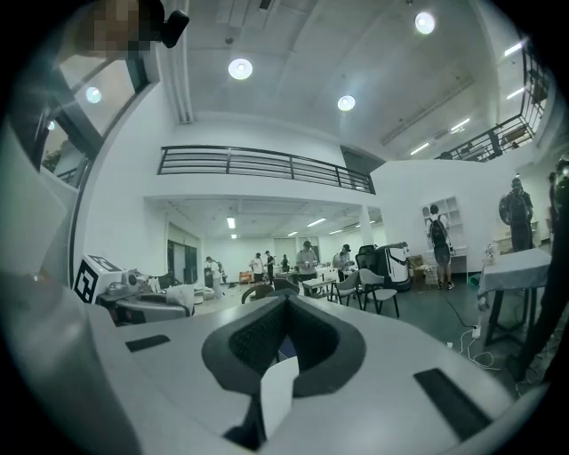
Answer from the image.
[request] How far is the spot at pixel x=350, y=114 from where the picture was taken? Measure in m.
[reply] 4.50 m
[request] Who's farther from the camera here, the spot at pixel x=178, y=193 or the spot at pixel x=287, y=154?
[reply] The spot at pixel x=287, y=154
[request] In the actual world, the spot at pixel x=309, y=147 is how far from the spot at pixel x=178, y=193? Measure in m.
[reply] 4.28 m
